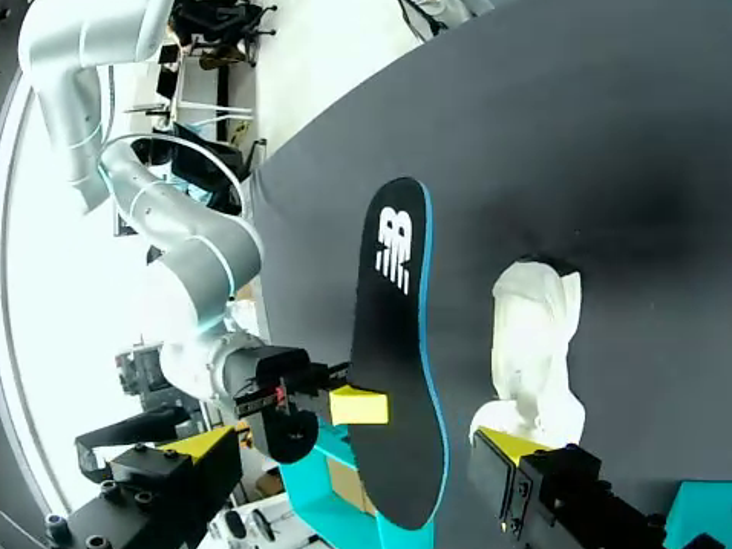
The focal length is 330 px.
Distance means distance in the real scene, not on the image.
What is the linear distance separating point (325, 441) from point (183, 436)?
219.8cm

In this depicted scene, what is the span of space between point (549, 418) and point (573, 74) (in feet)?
1.307

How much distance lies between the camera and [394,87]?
491 mm

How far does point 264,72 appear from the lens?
2468 mm

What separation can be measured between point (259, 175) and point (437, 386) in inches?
29.65

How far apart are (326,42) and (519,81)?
2.039m

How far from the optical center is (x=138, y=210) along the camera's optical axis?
1.375ft

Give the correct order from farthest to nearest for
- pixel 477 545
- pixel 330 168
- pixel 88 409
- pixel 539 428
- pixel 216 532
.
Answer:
pixel 216 532 → pixel 88 409 → pixel 330 168 → pixel 477 545 → pixel 539 428

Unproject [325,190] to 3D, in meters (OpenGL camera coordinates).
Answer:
(-0.083, 0.176, -0.656)

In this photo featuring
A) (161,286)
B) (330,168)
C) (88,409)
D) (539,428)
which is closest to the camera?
(539,428)

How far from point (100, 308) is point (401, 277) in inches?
120.75

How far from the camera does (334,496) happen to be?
2.392 feet

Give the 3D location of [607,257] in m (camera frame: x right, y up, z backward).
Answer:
(0.269, 0.027, -0.289)

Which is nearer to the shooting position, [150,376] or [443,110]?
[443,110]

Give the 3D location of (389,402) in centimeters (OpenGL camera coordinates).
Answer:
(1.7, -8.7, -20.7)

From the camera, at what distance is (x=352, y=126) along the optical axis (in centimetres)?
57.6

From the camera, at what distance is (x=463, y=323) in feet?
1.458

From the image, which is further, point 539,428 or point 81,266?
point 81,266

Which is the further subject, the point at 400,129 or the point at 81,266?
the point at 81,266

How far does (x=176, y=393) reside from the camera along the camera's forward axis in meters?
2.159

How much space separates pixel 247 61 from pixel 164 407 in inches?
126.76

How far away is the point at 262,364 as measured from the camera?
266 millimetres

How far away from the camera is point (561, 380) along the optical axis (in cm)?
26.7
